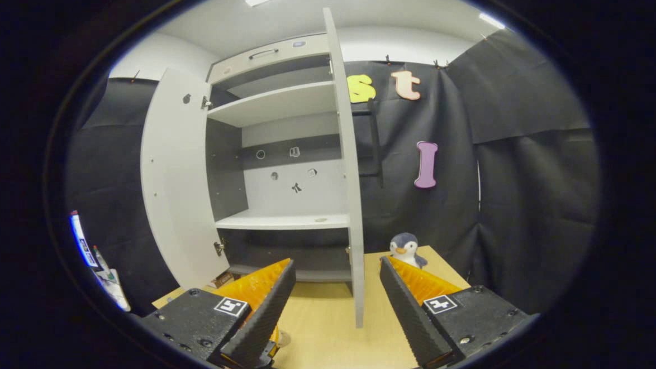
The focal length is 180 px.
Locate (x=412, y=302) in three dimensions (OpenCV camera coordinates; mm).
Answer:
(45, 71, 67)

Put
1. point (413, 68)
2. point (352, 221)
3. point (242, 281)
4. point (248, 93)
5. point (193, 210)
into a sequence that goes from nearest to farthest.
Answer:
1. point (242, 281)
2. point (352, 221)
3. point (193, 210)
4. point (248, 93)
5. point (413, 68)

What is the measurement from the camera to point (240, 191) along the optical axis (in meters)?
0.759

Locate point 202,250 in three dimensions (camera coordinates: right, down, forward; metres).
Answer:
(-0.420, 0.244, 0.445)

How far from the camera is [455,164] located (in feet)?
2.678

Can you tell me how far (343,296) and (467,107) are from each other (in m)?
1.244

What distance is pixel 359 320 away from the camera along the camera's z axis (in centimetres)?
23.4

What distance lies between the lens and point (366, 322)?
1.152 ft

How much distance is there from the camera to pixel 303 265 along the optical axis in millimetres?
587

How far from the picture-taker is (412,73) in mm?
814

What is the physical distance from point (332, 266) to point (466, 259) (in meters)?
0.969

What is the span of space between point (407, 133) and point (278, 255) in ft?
3.076

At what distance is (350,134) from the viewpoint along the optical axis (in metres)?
0.207

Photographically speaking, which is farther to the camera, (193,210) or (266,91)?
(266,91)

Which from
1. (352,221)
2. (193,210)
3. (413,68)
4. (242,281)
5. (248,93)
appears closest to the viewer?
(242,281)

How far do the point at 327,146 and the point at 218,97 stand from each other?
53.8 centimetres

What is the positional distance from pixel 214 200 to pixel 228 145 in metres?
0.275

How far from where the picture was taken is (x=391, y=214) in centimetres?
95.1

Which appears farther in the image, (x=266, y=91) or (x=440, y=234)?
(x=440, y=234)

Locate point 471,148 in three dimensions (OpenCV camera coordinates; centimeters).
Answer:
(82.6, -24.7, 76.3)

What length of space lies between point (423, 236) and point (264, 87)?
122.0 cm

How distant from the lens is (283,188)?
0.784 meters
